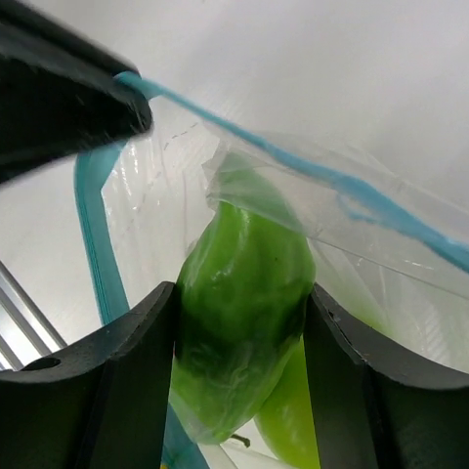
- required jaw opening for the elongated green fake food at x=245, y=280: 4.0 cm
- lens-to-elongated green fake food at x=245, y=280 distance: 11.6 cm
